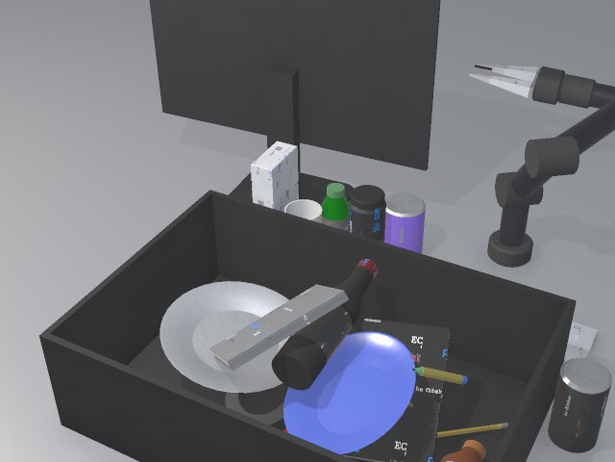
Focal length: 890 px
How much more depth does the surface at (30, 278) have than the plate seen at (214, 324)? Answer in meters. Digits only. 0.26
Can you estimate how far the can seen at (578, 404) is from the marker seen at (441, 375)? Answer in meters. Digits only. 0.19
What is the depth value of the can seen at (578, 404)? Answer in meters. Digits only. 1.16
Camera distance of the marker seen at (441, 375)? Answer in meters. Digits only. 1.14
